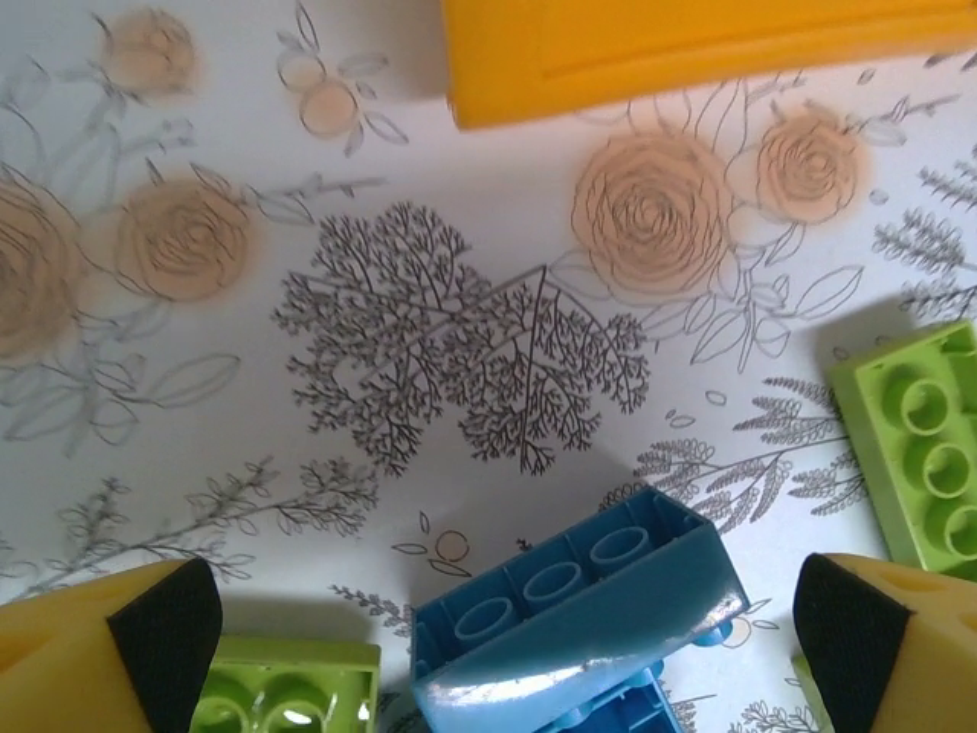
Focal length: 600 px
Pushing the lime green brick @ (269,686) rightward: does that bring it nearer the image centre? yes
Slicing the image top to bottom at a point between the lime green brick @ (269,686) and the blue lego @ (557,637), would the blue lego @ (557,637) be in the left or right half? right
